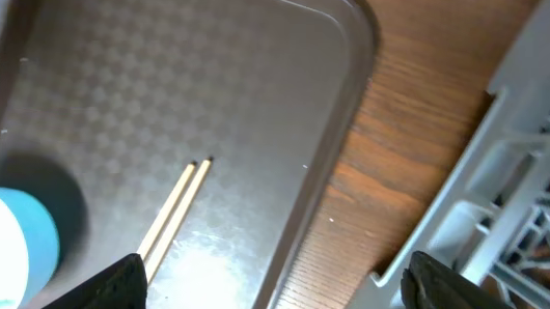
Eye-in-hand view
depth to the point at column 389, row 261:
0.251 m
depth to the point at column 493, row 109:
0.207 m
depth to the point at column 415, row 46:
0.246 m
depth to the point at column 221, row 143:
0.268 m
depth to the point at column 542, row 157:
0.145 m
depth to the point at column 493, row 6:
0.237 m
